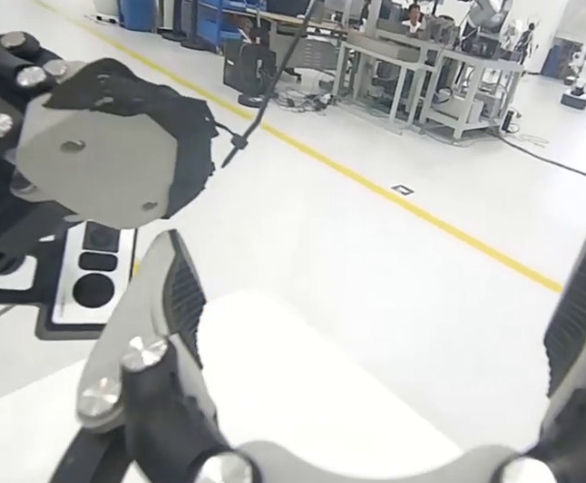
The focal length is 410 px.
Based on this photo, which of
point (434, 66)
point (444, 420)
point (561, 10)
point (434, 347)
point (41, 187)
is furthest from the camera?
point (561, 10)

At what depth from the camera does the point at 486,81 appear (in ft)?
12.313

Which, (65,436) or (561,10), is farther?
(561,10)

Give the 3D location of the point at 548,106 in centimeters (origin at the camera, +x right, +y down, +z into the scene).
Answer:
(390.3, -206.8, 531.9)

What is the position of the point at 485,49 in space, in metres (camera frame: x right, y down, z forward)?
(1.826, -1.831, 3.371)

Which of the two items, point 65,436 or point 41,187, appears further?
point 65,436

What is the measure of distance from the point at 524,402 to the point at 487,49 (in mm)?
3341

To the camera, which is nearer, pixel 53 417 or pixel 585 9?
pixel 53 417

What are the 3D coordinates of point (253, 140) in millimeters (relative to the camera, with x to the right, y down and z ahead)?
(-242, -734, 2926)

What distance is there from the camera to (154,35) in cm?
499.9

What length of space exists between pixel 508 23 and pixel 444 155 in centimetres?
163.6

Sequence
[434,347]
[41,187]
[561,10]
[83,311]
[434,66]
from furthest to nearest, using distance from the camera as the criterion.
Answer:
[561,10]
[434,66]
[434,347]
[83,311]
[41,187]

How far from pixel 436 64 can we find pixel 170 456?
4108 mm

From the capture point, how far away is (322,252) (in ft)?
6.203

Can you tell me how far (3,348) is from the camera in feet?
4.254

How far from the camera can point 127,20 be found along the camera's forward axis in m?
4.902

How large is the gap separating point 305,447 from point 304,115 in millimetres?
3449

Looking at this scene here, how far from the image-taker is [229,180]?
7.674 ft

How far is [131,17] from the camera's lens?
4886mm

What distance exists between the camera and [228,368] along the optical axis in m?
0.482

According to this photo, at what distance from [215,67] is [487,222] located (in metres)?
3.338

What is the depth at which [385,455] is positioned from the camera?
16.13 inches

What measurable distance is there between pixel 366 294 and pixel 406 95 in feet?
9.537
